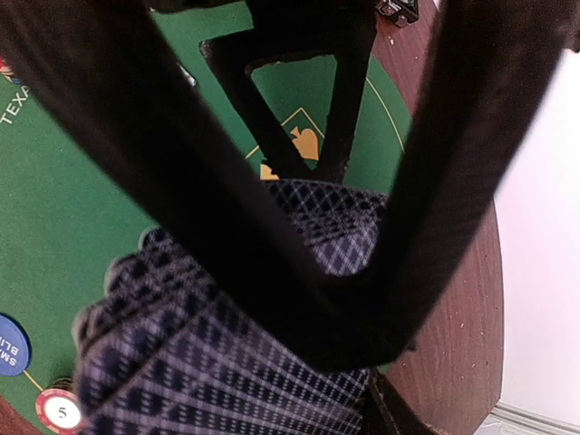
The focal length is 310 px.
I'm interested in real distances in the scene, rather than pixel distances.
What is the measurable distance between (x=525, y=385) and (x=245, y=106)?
2.462ft

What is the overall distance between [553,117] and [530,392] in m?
0.562

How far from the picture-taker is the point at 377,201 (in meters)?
0.072

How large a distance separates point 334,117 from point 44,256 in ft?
0.671

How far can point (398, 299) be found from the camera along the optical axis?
0.129 ft

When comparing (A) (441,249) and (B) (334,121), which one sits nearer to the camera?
(A) (441,249)

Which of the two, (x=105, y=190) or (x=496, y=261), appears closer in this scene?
(x=105, y=190)

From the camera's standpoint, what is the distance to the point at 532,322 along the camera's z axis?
0.437 m

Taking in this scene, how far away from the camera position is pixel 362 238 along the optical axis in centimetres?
6.5

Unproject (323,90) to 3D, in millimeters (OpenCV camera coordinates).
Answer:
(28, -119, 276)

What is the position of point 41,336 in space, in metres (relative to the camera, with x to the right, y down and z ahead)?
(-0.181, 0.087, 0.155)

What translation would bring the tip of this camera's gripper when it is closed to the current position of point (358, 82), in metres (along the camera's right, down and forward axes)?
(0.022, -0.103, 0.011)

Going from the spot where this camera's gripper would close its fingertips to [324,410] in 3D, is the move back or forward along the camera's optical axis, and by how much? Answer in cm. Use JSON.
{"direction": "back", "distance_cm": 3.0}

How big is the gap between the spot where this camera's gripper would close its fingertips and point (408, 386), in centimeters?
32.9

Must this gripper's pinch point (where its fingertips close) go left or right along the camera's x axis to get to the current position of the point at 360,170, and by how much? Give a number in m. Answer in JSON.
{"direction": "right", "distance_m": 0.063}

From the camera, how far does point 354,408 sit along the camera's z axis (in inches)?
2.75

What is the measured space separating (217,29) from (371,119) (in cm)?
17.7

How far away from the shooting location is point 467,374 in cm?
41.6

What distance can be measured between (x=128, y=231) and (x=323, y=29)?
0.583ft

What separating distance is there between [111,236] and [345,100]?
0.176 m

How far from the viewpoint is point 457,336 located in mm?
391

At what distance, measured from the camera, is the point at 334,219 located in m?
0.067

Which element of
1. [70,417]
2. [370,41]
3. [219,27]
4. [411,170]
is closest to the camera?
[411,170]

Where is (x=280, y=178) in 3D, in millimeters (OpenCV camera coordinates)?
(-5, -14, 116)

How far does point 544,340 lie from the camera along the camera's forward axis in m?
0.417

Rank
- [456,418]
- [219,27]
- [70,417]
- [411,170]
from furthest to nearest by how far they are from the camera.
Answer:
[456,418], [219,27], [70,417], [411,170]

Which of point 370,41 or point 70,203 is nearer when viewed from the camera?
point 370,41
